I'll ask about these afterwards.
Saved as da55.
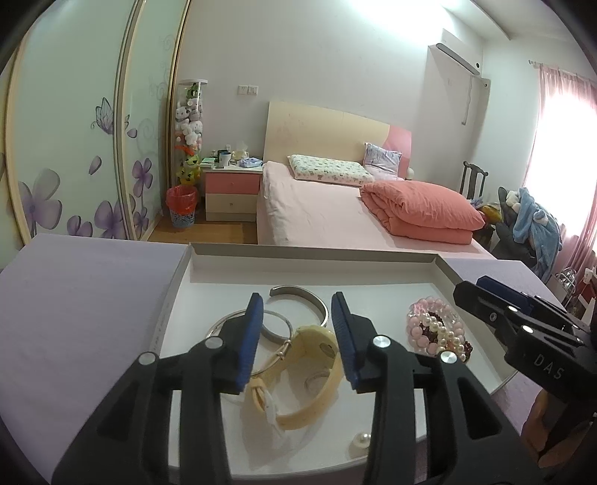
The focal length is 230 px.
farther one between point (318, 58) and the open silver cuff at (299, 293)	point (318, 58)
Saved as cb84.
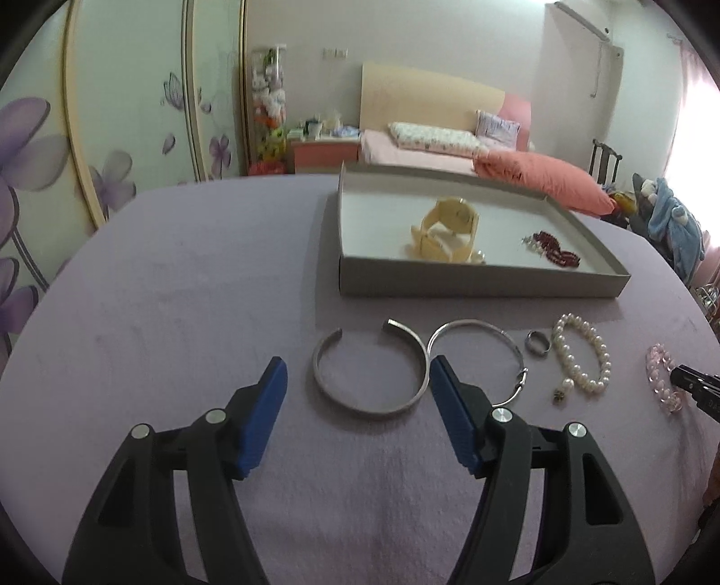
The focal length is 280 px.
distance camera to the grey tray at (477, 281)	0.19 m
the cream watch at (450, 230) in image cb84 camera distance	0.27 m
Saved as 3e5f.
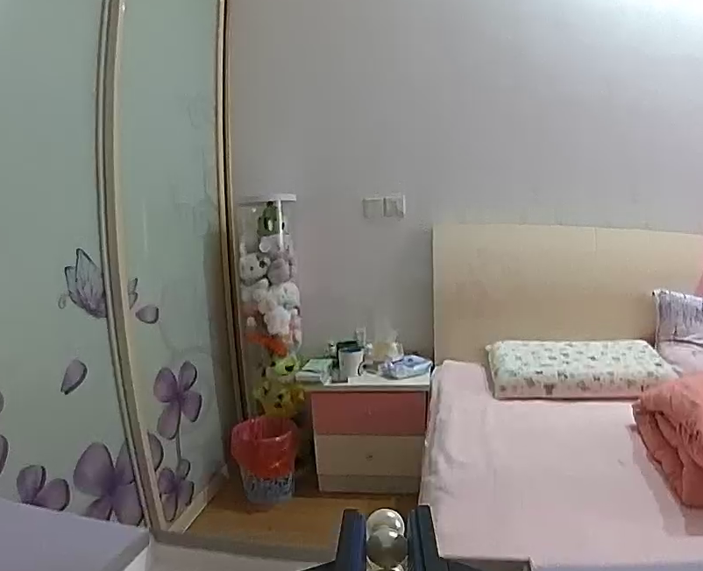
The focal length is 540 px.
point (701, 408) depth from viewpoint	0.98 m
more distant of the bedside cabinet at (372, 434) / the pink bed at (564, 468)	the bedside cabinet
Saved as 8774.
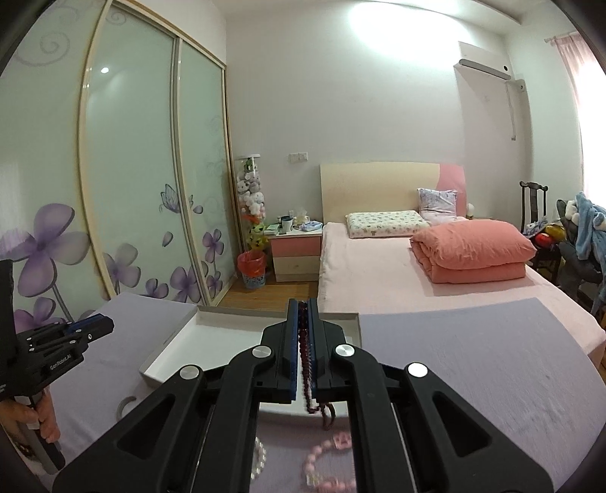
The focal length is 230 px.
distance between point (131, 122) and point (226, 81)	1.48 m
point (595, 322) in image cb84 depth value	0.19 m
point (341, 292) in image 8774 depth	1.10 m
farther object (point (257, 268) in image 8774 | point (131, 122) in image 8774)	point (257, 268) in image 8774
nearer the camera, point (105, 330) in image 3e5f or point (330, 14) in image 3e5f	point (105, 330) in image 3e5f
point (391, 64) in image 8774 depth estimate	1.68 m
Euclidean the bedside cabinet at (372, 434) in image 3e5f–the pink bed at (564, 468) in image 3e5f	0.91 m
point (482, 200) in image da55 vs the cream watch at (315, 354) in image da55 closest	the cream watch at (315, 354) in image da55
